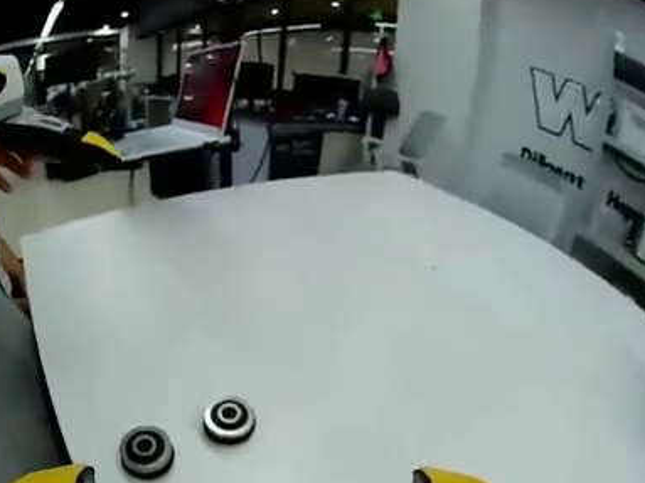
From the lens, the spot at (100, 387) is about 259mm away.
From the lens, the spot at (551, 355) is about 438mm away.
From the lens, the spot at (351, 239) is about 650mm away.
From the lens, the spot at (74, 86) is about 2948mm away.
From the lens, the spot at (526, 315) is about 528mm away.
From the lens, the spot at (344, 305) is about 455mm away.
